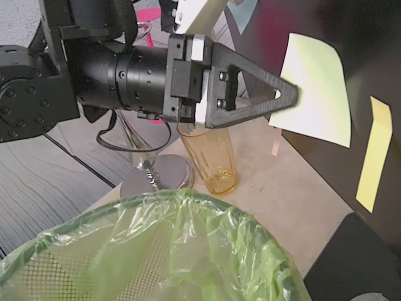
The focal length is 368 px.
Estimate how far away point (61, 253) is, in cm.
28.2
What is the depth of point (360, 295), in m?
0.45
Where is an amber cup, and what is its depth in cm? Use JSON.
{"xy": [210, 160], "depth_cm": 60.9}
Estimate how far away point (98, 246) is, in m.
0.29
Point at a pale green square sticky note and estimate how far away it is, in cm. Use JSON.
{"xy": [321, 93], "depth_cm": 29.1}
